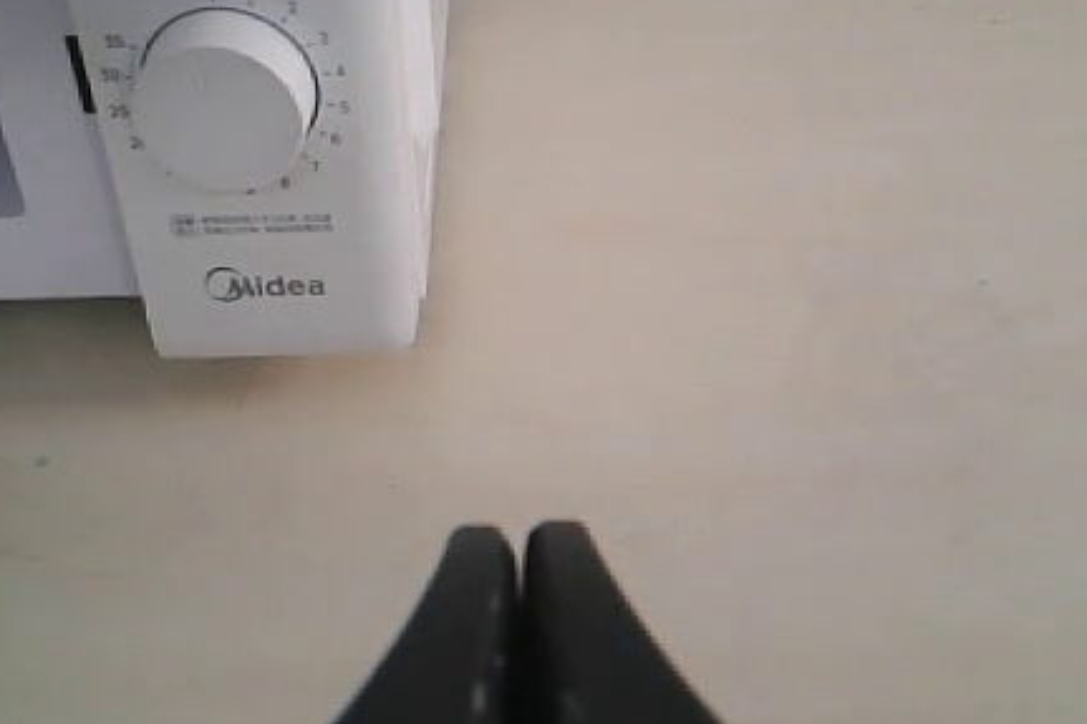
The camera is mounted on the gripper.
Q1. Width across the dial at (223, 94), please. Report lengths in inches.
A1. 1.7 in

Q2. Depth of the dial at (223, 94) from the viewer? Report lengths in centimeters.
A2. 31.3 cm

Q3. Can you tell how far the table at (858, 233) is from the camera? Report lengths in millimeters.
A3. 468 mm

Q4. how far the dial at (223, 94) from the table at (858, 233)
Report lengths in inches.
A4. 10.0 in

